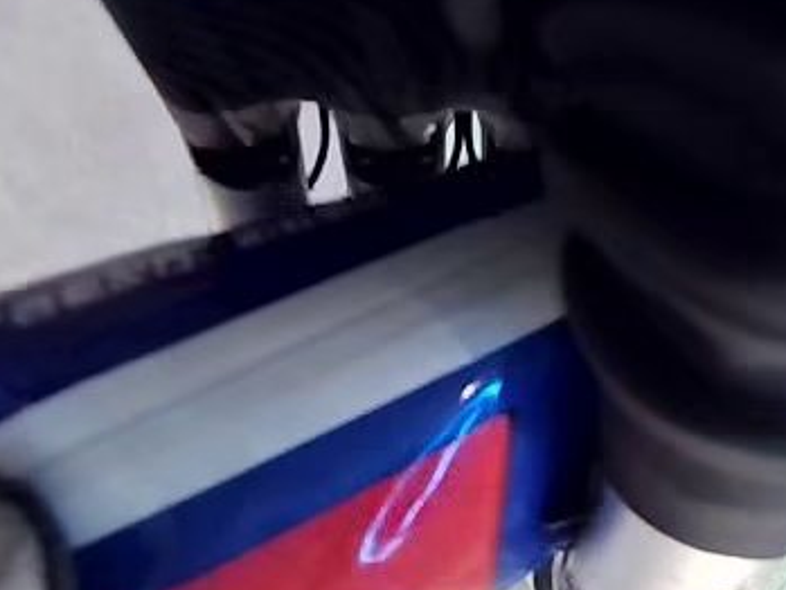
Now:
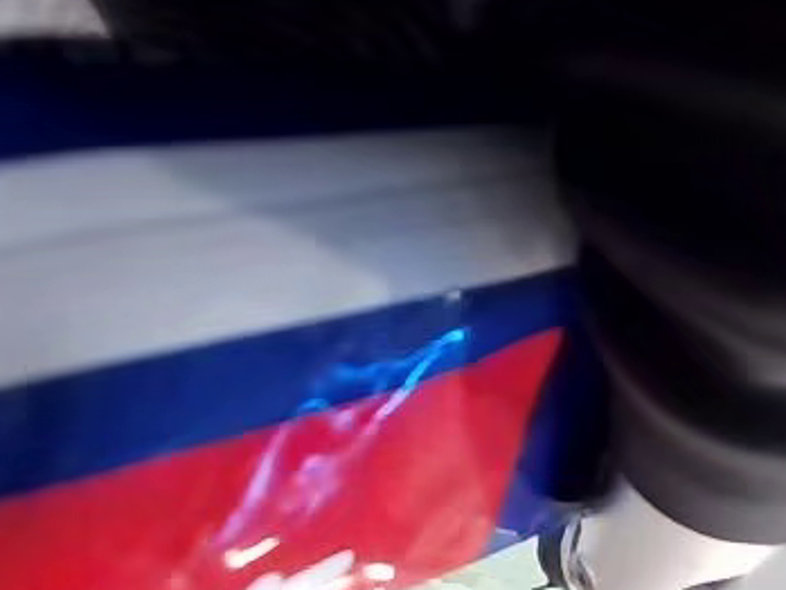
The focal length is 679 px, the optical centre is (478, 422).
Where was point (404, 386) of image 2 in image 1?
moved
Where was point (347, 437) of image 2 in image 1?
moved
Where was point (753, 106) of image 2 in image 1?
on the gripper
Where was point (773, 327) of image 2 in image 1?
on the gripper
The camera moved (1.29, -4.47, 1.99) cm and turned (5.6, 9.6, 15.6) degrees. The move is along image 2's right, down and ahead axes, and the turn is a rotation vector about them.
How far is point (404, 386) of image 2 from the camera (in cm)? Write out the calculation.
In image 1: it moved, so can't triangulate
Depth by eye ≈ 10.2 cm
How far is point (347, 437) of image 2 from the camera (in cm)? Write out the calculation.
In image 1: it moved, so can't triangulate
Depth by eye ≈ 10.0 cm
